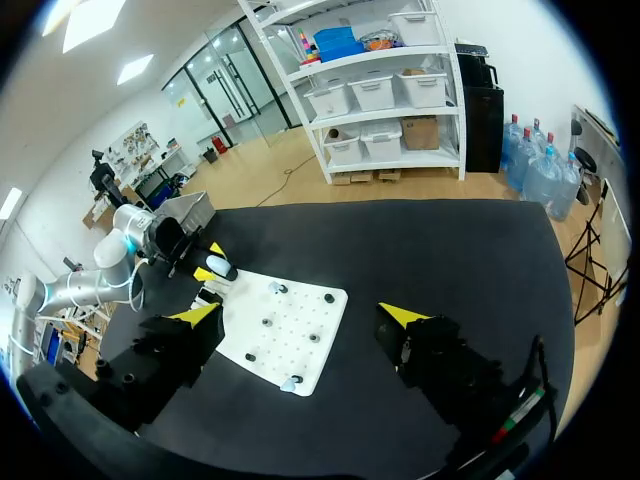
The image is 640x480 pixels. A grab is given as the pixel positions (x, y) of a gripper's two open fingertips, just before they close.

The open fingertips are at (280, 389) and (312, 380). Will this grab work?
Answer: Yes

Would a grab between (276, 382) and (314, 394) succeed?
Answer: Yes

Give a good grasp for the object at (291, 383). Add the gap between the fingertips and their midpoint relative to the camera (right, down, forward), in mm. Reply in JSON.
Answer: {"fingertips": [[283, 381], [309, 386]], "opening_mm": 36, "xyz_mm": [-14, 186, 212]}

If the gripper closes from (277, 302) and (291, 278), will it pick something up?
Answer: Yes

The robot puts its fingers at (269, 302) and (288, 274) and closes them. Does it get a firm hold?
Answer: Yes

